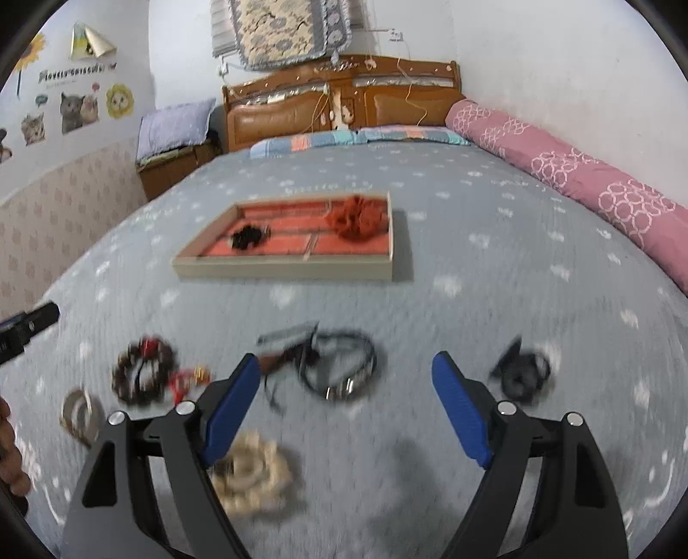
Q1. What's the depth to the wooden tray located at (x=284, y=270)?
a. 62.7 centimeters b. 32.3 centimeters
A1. b.

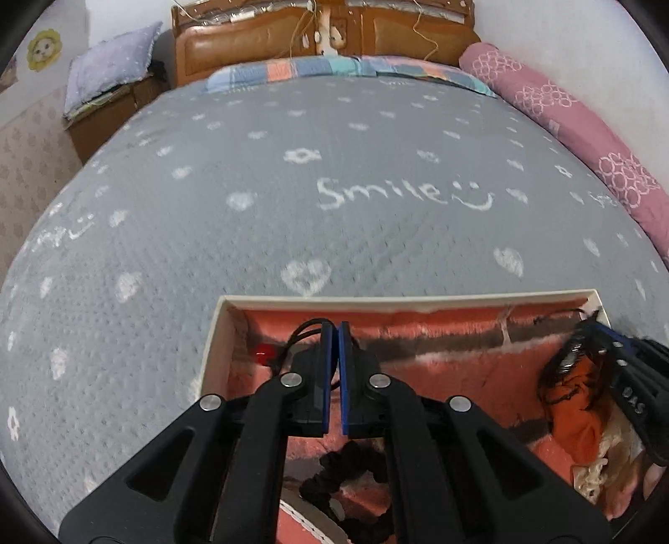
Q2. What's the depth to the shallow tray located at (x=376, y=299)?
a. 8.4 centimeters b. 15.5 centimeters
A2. b.

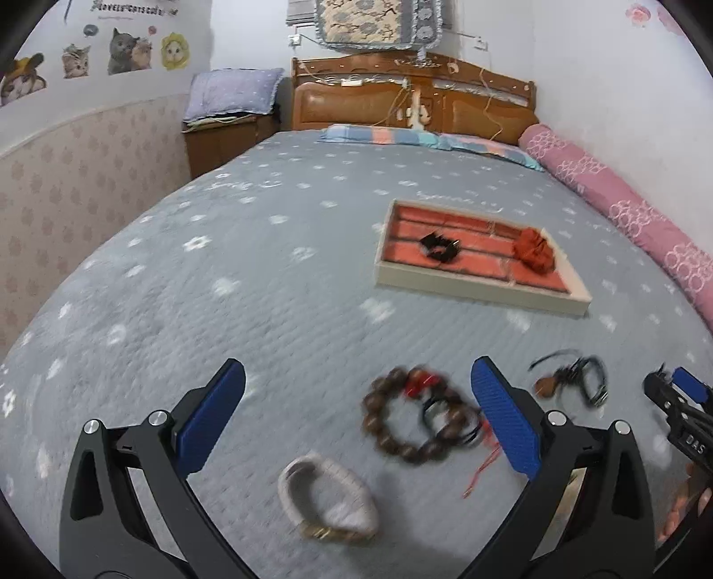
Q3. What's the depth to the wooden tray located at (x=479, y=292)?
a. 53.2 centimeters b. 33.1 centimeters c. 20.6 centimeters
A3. b.

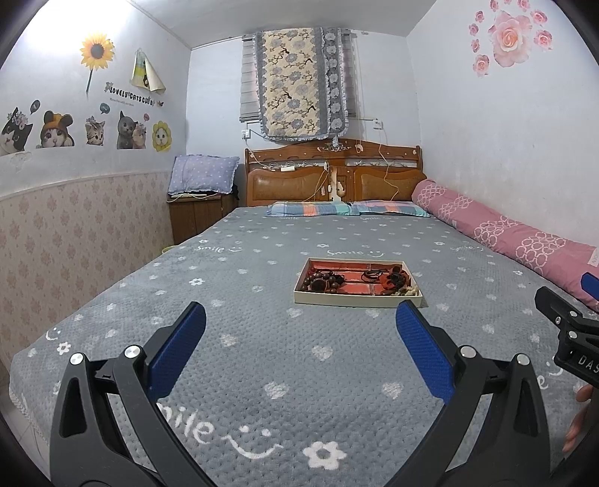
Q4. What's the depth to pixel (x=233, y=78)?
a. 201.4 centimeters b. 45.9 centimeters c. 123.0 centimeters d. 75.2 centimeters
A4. a.

